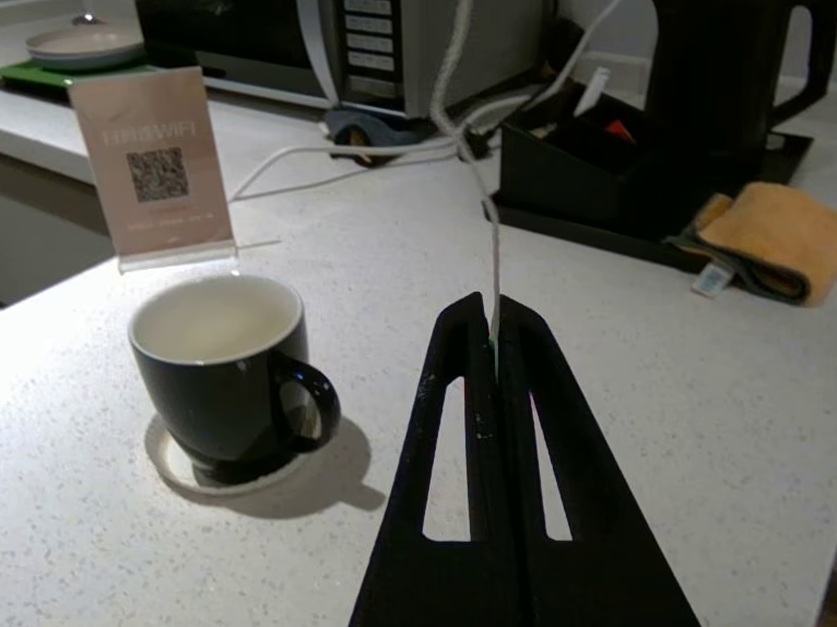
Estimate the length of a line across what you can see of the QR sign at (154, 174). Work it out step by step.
Real size: about 4.2 cm
Edge pixels: (133, 178), (185, 170)
Size in pixels = sqrt((185 - 133)^2 + (178 - 170)^2) = 53 px
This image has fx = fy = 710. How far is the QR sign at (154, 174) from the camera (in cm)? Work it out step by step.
Depth = focal length * real size / size in pixels = 710 * 4.2 / 53 = 56.3 cm
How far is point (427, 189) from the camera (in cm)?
74.0
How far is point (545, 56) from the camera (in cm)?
103.7
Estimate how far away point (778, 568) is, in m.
0.36
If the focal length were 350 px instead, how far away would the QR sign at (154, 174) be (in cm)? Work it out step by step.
Depth = focal length * real size / size in pixels = 350 * 4.2 / 53 = 27.7 cm
